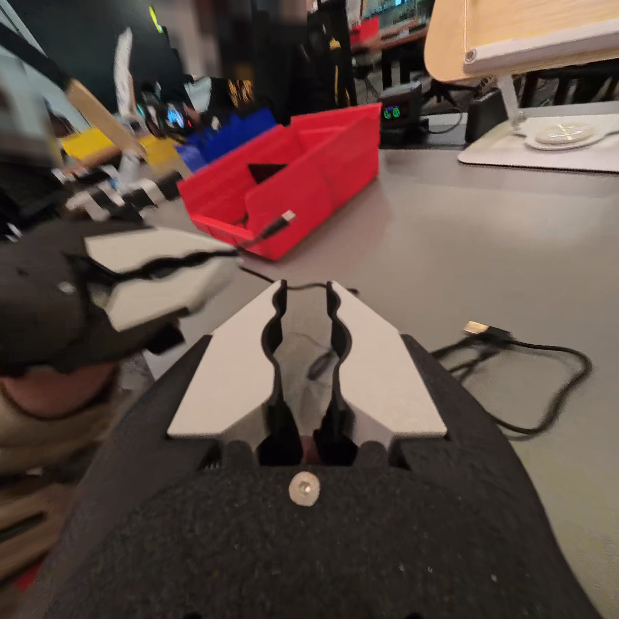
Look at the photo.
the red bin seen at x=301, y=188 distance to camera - 350 mm
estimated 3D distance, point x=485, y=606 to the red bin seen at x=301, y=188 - 376 mm
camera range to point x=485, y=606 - 37 mm
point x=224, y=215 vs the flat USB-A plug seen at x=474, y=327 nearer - the flat USB-A plug seen at x=474, y=327
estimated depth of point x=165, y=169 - 1199 mm
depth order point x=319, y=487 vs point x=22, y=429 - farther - point x=22, y=429
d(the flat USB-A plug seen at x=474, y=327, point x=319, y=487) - 216 mm
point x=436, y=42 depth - 341 mm
